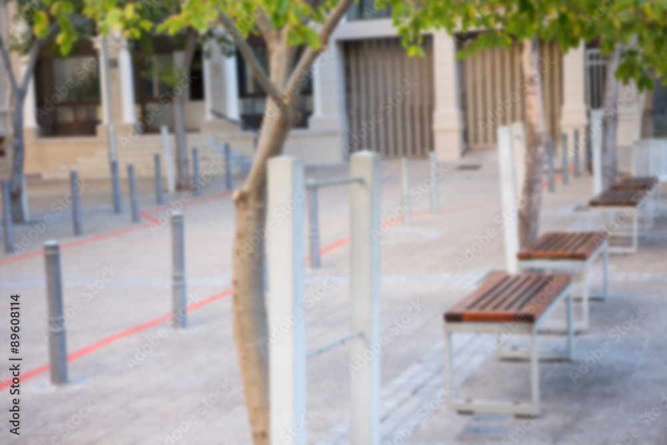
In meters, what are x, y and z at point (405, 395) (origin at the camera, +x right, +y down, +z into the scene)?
(0.48, 1.14, 7.05)

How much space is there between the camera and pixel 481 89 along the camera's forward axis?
102 feet

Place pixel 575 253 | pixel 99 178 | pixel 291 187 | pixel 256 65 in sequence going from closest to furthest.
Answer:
pixel 291 187, pixel 256 65, pixel 575 253, pixel 99 178

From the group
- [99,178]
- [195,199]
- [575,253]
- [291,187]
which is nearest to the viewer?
[291,187]

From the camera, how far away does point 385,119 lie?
31.8 metres

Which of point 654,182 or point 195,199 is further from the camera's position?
point 195,199

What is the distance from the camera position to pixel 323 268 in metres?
12.6

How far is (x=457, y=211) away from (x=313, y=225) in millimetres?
6250

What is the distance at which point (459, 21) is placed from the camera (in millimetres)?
27297

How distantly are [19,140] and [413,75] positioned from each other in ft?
51.9

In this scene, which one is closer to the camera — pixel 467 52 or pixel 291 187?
pixel 291 187

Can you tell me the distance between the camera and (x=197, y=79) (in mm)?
33469

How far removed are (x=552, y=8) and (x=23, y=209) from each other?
12.2m

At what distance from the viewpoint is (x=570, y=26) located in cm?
856

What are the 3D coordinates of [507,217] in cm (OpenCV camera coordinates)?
(150, -4, 926)

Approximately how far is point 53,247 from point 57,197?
1661cm

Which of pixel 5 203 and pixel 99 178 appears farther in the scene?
pixel 99 178

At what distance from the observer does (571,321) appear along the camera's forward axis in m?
7.53

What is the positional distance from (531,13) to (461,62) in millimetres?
24518

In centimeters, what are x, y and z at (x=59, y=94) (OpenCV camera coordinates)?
(-867, -405, 3384)

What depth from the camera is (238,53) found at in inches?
1233

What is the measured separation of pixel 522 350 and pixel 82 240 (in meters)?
9.90

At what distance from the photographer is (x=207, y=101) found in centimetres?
3153
